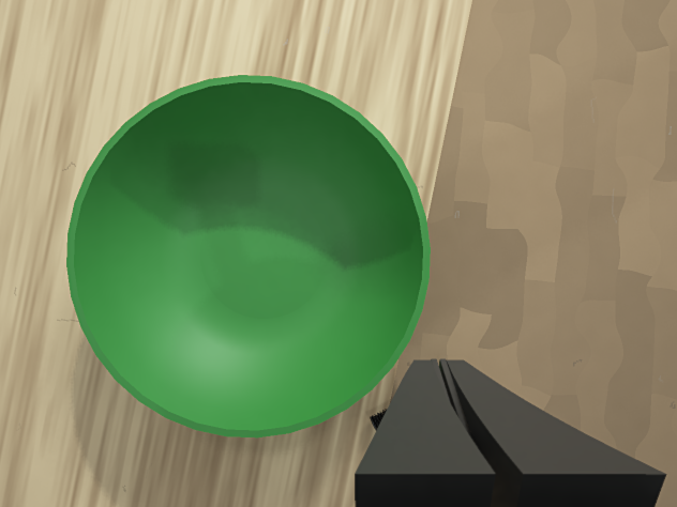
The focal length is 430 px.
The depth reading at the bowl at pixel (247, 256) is 21 centimetres.
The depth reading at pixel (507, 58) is 22 centimetres.
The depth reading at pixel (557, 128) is 22 centimetres.
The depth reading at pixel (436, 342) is 22 centimetres.
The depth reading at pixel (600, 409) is 22 centimetres.
